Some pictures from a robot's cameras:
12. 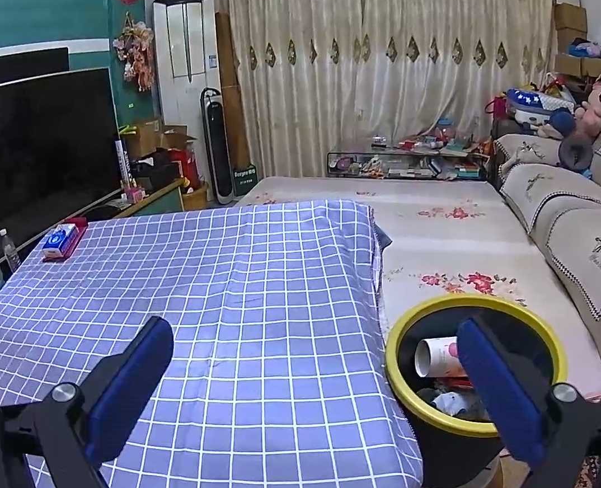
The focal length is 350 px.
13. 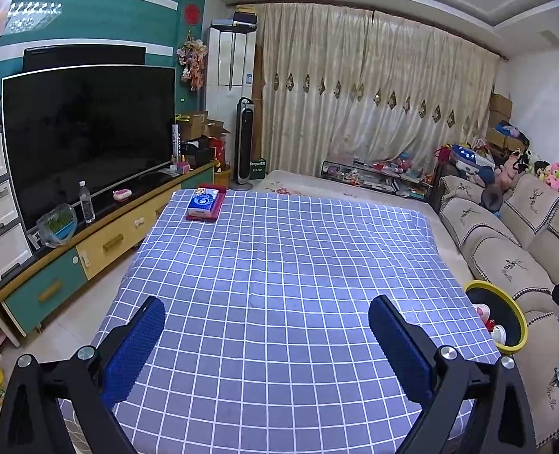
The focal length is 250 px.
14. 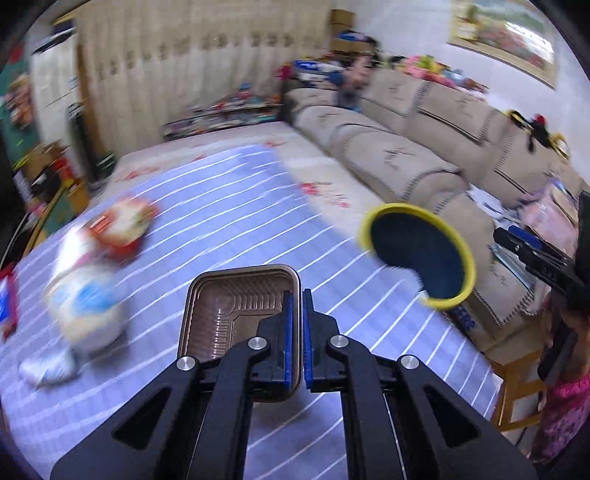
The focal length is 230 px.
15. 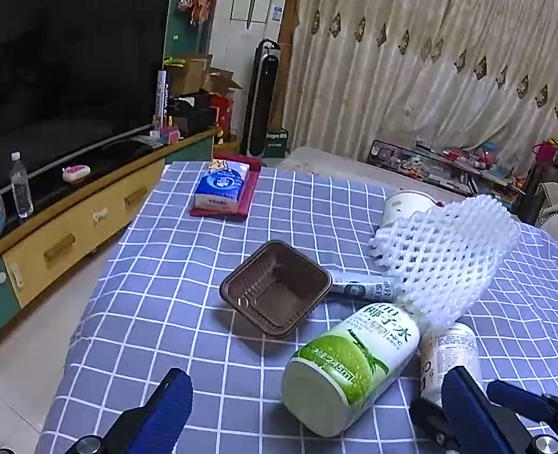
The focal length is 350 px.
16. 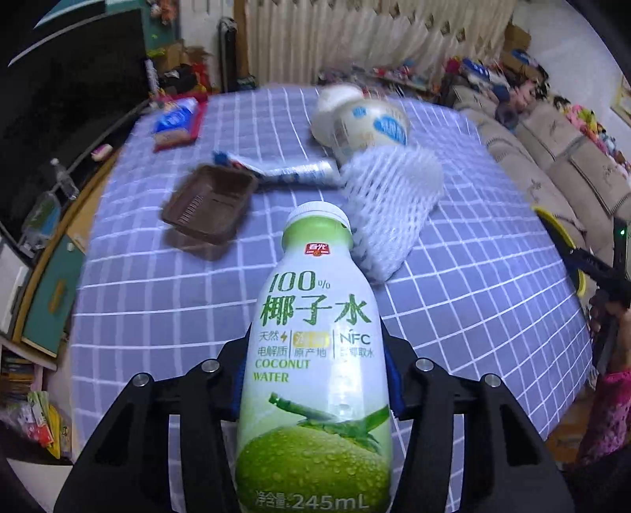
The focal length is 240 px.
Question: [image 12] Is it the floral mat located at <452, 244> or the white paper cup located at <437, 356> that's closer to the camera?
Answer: the white paper cup

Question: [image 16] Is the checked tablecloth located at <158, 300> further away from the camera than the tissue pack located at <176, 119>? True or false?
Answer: false

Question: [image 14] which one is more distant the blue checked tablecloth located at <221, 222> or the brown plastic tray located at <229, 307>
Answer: the blue checked tablecloth

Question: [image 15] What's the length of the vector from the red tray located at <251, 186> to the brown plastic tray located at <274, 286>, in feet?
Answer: ~0.6 feet

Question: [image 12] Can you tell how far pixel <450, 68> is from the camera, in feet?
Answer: ~7.6 feet

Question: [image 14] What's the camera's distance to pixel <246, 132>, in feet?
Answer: ~6.3 feet

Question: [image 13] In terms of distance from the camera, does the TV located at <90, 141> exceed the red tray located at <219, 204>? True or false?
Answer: true

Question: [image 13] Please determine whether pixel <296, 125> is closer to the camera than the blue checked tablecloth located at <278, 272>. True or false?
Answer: false

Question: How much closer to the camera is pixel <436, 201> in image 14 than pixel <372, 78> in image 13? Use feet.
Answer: 4.7 feet

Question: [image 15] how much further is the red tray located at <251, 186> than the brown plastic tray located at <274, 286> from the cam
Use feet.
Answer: ~0.5 feet

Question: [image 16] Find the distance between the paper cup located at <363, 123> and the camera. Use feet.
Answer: ~0.6 feet

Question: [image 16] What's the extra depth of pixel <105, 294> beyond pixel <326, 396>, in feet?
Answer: ~0.3 feet

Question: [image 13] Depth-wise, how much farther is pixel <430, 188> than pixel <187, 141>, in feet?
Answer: ~1.5 feet

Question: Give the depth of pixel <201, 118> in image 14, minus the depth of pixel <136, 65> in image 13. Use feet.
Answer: 2.4 feet

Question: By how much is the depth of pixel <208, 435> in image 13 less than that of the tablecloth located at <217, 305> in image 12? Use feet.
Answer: 0.8 feet

